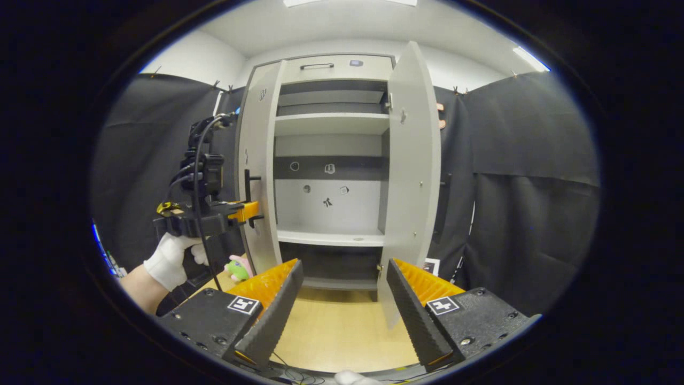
Query: What depth does the camera see the grey shoe cabinet at [331, 70] at in cm?
Result: 40.2 cm
Query: distance from point [484, 213] to the grey shoe cabinet at [331, 70] in cm?
Result: 122.8 cm
Query: depth from camera for point [410, 154]
[cm]
Result: 29.9 cm
Query: Which is further off, point [408, 195] or point [285, 97]?
Result: Point [285, 97]
